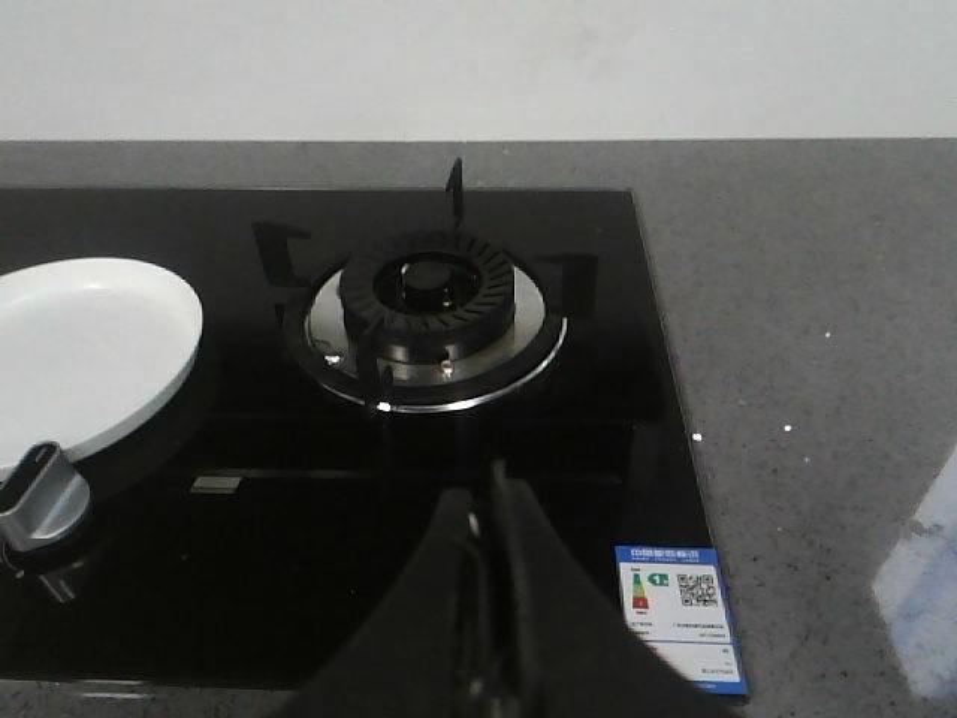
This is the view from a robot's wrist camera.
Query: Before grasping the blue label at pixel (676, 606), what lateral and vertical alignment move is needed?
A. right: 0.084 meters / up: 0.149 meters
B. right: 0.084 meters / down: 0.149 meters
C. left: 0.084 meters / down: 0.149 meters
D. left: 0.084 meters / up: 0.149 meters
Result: B
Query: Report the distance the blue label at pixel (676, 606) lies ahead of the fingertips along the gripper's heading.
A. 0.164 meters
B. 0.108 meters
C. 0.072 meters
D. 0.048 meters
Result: A
